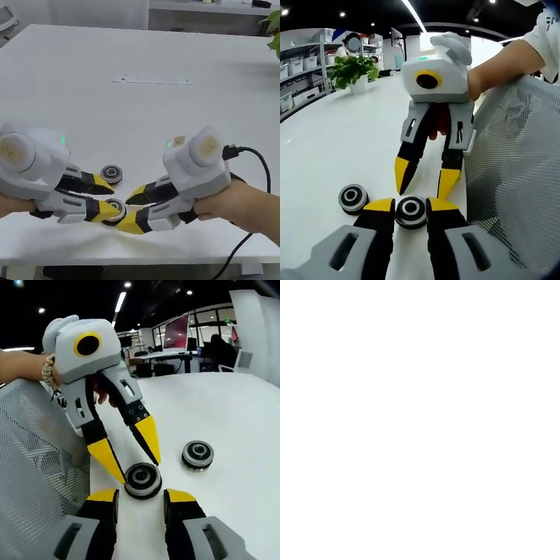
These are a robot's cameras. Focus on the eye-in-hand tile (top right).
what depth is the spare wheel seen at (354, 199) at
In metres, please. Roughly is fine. Around 0.13 m.
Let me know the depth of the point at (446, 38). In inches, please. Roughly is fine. Around 4 in.
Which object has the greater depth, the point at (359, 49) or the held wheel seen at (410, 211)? The point at (359, 49).
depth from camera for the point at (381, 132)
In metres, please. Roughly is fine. Around 0.30 m.
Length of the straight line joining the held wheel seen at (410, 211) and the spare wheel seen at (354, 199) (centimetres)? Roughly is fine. Around 7 cm.
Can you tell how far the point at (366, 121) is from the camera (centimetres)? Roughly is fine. Around 35 cm.
